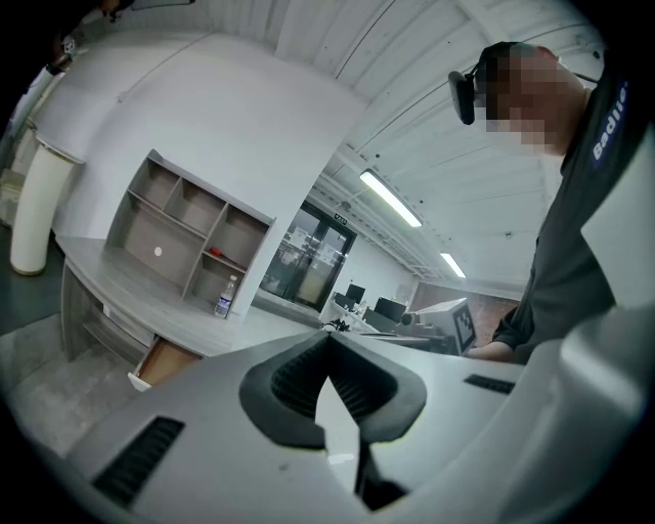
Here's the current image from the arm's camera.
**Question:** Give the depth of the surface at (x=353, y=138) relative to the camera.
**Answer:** I'd say 1.67 m.

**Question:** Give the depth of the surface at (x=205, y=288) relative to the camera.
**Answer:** I'd say 0.73 m.

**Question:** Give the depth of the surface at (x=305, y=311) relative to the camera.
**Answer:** I'd say 3.60 m.

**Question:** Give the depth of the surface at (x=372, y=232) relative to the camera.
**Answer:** I'd say 3.77 m.

